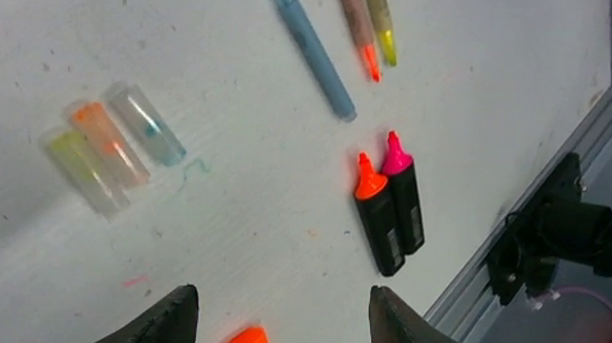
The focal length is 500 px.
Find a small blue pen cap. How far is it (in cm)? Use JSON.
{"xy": [128, 101], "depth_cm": 21.9}
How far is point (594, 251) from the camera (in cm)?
46.1
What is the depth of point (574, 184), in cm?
57.2
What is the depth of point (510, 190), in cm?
49.5
